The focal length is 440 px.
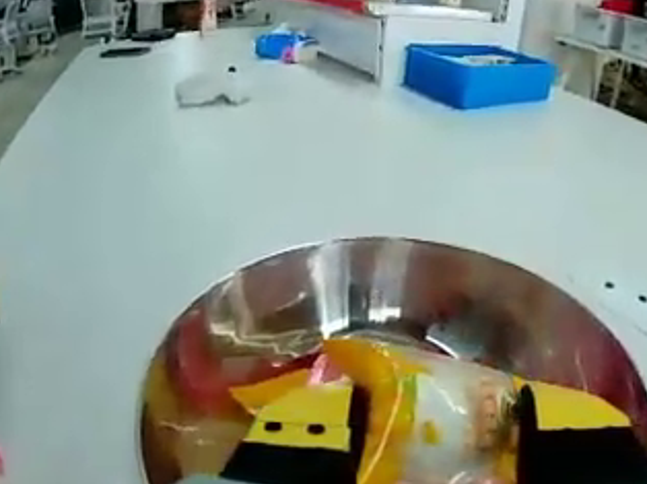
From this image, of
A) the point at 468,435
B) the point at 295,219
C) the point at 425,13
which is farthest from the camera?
the point at 425,13

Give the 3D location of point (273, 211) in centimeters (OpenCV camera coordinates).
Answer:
(-5.1, -3.0, 43.3)

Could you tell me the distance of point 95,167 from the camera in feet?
1.69

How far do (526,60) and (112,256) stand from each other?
0.86m

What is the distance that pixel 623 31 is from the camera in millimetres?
1802

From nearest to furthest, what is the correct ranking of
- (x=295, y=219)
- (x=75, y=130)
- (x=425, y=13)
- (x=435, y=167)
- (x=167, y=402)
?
(x=167, y=402)
(x=295, y=219)
(x=435, y=167)
(x=75, y=130)
(x=425, y=13)

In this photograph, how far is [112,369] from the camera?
266 millimetres

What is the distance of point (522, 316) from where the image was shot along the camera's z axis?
0.20m

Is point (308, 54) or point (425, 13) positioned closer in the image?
point (425, 13)

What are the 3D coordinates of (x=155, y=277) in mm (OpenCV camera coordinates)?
(-143, 33, 348)

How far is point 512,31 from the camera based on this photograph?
892 mm

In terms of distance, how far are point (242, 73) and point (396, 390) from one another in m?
0.93

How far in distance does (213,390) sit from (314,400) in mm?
115

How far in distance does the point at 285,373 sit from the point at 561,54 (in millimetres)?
2972

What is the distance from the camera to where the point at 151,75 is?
36.44 inches

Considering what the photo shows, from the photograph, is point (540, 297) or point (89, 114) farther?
point (89, 114)

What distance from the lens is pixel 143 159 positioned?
535 mm

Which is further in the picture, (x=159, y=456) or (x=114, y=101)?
(x=114, y=101)

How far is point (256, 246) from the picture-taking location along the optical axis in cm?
38.5

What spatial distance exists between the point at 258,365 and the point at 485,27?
0.93 metres

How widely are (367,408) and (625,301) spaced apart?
311 millimetres

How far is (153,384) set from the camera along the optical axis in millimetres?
160

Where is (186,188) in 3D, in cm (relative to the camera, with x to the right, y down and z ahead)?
(-15.6, -5.4, 47.0)
